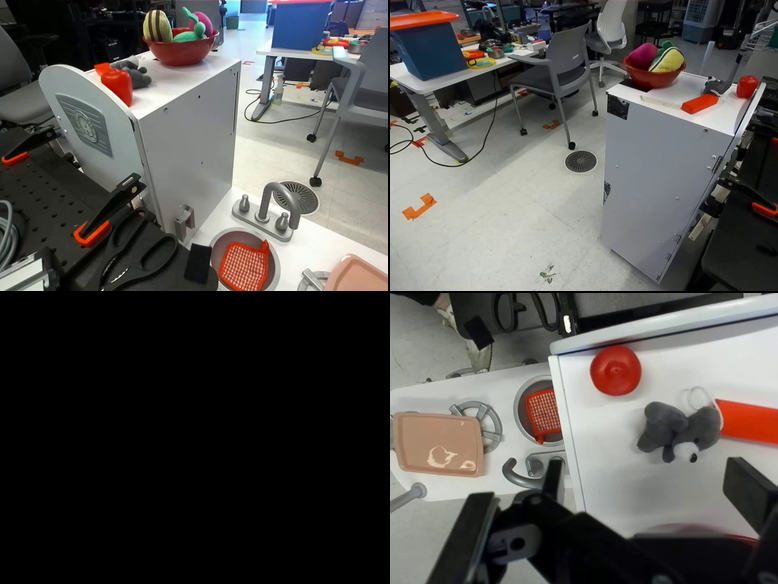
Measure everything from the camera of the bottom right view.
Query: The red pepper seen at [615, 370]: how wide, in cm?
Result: About 3.9 centimeters across.
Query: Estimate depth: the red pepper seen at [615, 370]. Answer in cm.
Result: Maybe 22.1 centimeters.
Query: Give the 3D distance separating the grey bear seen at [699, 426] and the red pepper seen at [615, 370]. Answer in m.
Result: Estimated: 0.077 meters.
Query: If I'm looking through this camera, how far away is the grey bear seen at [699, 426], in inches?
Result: 9.0 inches from the camera.
